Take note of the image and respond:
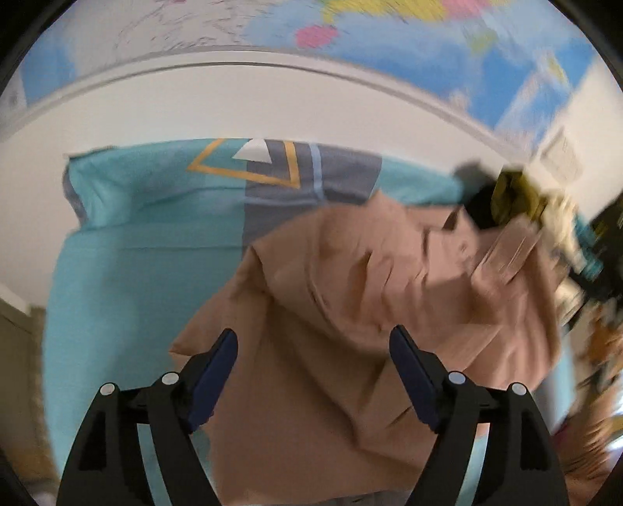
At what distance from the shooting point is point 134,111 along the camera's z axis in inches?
6.54

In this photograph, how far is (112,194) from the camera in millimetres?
228

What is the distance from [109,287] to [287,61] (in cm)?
28.0

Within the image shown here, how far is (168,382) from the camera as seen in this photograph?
67mm

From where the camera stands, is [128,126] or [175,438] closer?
[175,438]

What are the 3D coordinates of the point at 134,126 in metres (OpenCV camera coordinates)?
(-0.203, -0.160, 0.183)

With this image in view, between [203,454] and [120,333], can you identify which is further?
[120,333]

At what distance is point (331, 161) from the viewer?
278 mm

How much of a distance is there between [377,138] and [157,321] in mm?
318

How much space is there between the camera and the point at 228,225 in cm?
24.5

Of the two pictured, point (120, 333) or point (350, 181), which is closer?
point (120, 333)

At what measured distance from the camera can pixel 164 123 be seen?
0.640ft

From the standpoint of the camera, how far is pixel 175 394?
0.208 feet

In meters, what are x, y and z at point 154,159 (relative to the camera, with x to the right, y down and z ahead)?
(-0.187, -0.127, 0.220)

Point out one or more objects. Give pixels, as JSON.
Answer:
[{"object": "white notice", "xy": [565, 154]}]

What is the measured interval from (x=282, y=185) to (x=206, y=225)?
108mm

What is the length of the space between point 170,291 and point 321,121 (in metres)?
0.240

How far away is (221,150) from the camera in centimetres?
23.9
